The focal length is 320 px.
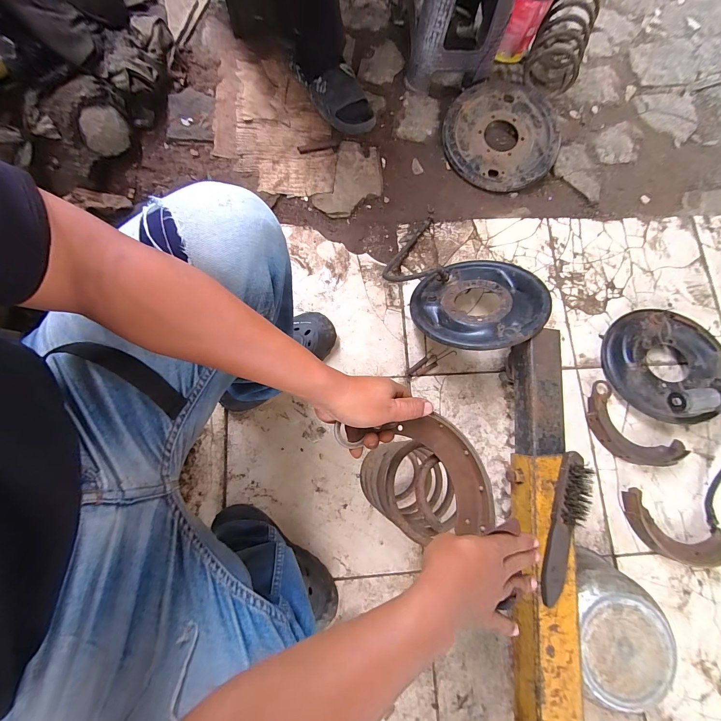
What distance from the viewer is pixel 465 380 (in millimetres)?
734

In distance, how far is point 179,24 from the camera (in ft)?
2.751

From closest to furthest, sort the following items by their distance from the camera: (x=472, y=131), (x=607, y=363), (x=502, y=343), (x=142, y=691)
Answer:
1. (x=142, y=691)
2. (x=502, y=343)
3. (x=607, y=363)
4. (x=472, y=131)

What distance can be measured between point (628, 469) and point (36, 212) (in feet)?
3.251

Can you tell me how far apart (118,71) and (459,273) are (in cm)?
86.8

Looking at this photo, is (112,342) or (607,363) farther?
(607,363)

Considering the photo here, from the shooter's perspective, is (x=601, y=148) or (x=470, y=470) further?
(x=601, y=148)

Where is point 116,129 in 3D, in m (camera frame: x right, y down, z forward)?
(-0.541, -0.513, 0.709)

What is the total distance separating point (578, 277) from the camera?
2.641ft

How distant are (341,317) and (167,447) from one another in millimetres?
475

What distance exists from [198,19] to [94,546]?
124.1 cm

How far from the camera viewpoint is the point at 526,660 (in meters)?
0.502

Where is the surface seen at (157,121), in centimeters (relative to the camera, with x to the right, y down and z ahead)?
(-50.6, -59.7, 79.8)

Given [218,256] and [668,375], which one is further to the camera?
[668,375]

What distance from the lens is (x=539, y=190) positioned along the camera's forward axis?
837mm

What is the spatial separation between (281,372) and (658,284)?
977mm

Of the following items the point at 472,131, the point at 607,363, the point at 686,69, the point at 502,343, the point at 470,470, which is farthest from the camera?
the point at 686,69

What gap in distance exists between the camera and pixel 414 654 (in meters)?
0.251

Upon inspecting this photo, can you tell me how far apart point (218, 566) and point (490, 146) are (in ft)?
3.455

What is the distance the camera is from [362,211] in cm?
81.3

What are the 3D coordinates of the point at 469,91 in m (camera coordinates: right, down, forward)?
(0.289, -0.714, 0.847)

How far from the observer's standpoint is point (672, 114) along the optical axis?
91.3 cm

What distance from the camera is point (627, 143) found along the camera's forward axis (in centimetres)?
86.9
